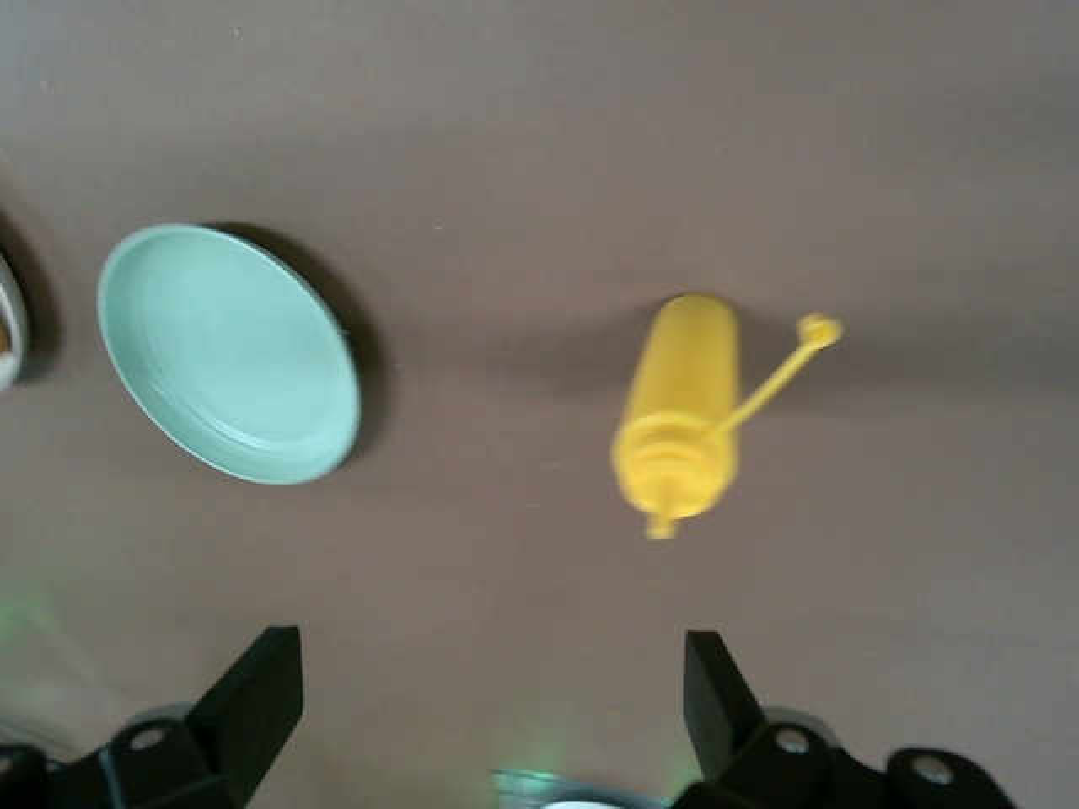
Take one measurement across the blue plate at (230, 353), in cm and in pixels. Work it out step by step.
Real size ≈ 20.0 cm
Opposite edges: (120, 243), (339, 462)
Apparent size = sqrt((339 - 120)^2 + (462 - 243)^2) = 310 px
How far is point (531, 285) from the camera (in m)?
0.392
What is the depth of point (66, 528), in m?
0.651
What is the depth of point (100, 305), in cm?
44.9
